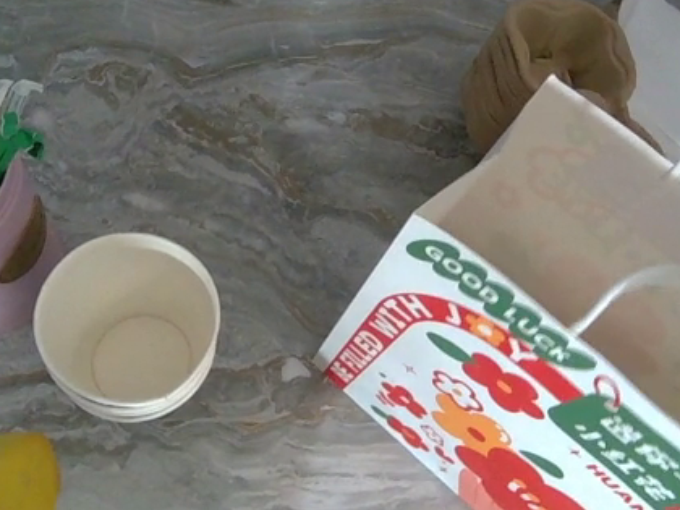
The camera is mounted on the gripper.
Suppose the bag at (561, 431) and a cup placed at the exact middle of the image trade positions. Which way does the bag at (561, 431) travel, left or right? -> Left.
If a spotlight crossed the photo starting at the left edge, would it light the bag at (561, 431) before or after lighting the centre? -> After.
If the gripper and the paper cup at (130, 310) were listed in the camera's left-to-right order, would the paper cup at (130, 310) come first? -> Yes.
